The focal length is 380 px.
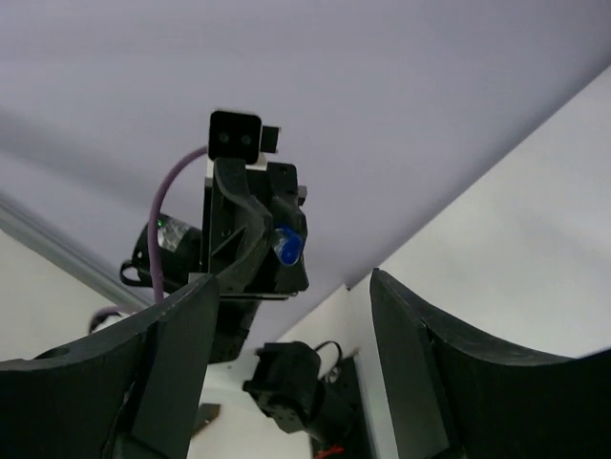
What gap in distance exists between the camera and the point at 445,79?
0.593 metres

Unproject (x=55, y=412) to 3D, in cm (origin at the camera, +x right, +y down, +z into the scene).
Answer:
(-3.7, 2.7, 5.5)

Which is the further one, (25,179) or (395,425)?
(25,179)

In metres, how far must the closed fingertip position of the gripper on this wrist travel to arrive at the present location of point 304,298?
0.623

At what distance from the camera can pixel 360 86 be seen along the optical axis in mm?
595

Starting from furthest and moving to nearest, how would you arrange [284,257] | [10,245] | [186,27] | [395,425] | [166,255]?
[10,245]
[186,27]
[166,255]
[284,257]
[395,425]

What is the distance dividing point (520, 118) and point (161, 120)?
591 mm

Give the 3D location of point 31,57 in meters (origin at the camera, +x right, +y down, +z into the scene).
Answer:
(-0.418, -0.265, 0.566)

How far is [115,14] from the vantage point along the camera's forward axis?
0.542m

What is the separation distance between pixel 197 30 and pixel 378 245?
0.467 m

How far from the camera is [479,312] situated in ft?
1.457

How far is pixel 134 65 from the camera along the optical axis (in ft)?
1.880

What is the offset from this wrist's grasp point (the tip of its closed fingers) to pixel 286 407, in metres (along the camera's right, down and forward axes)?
(-0.017, 0.172, 0.261)

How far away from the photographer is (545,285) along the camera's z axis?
1.313ft

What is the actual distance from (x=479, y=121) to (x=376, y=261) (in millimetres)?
303

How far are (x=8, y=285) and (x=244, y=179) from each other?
79.7 centimetres

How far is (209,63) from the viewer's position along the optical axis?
1.882 feet

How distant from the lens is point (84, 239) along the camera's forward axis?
704 mm

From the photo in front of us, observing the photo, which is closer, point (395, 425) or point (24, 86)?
point (395, 425)

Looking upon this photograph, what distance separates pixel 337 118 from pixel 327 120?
0.052 ft

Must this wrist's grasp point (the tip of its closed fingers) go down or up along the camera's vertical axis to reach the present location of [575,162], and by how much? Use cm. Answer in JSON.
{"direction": "up", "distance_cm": 11.1}

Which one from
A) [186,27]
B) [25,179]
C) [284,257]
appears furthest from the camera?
[25,179]

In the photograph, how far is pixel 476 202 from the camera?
1.940ft

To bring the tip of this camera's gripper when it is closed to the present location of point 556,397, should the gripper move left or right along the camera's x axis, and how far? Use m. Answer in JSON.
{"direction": "right", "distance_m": 0.035}

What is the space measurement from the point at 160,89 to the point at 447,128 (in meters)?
0.467

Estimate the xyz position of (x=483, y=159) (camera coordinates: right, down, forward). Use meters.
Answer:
(0.304, -0.126, 0.647)

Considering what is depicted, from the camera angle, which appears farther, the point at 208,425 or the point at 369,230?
the point at 208,425
